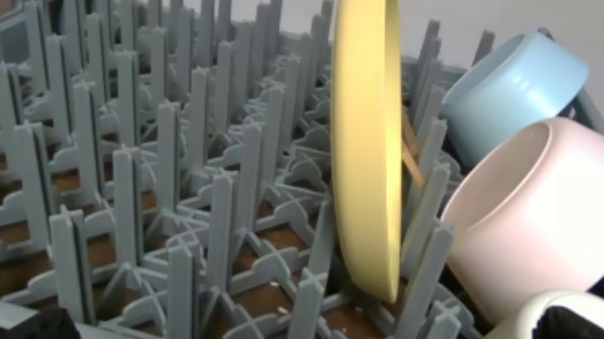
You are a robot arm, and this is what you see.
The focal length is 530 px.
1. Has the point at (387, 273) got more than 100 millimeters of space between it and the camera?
Yes
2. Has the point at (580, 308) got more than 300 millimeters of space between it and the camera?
No
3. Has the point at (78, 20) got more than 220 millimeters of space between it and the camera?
Yes
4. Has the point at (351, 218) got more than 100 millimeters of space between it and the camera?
Yes
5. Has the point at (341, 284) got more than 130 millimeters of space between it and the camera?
Yes
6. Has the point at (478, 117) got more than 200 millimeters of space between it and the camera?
Yes
